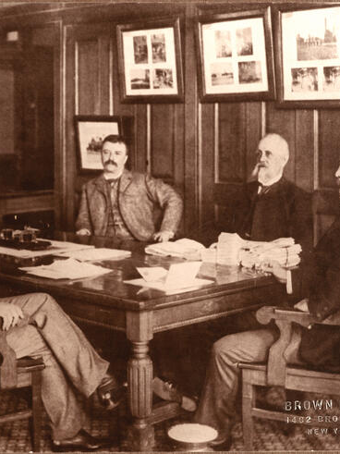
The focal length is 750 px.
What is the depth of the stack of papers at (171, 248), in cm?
356.4
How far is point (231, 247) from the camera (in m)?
3.359
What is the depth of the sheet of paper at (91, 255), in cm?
357.0
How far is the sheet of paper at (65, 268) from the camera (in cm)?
318.1
